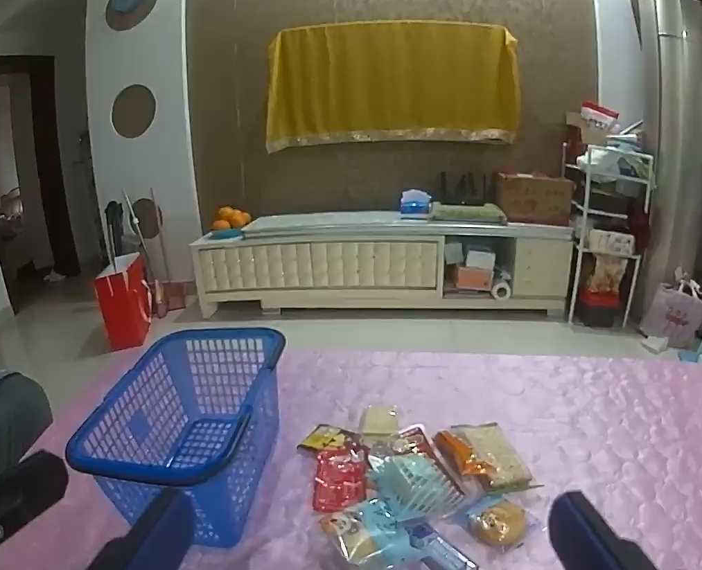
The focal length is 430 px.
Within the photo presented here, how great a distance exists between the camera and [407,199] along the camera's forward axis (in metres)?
1.795

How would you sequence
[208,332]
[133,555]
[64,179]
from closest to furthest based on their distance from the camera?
[133,555] → [208,332] → [64,179]

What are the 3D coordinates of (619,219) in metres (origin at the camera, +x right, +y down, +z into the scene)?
(1.127, -0.335, 1.543)

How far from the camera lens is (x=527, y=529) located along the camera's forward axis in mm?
336

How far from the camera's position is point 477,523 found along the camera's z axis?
338mm

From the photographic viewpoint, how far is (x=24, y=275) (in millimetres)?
3390

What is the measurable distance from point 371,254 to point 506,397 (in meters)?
1.272

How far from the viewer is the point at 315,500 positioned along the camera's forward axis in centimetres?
39.6

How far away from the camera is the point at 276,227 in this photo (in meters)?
1.839

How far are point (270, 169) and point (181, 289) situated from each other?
815 millimetres

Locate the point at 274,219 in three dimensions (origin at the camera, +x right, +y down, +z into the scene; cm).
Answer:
(-35.9, -31.6, 198.5)

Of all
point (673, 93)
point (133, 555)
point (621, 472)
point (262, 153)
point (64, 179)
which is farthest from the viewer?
point (64, 179)

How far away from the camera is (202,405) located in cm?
54.8

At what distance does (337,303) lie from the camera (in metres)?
1.882

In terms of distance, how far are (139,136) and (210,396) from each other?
2.027 meters

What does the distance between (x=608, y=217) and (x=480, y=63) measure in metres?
0.884

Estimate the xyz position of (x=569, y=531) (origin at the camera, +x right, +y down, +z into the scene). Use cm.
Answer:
(5.5, 5.9, 8.2)

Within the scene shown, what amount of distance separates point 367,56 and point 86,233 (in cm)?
276.8

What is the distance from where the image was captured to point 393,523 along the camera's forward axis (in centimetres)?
33.5

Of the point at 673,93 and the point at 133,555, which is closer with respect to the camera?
the point at 133,555

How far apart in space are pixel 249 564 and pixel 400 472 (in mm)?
173

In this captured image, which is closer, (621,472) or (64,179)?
(621,472)

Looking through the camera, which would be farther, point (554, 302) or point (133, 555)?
point (554, 302)
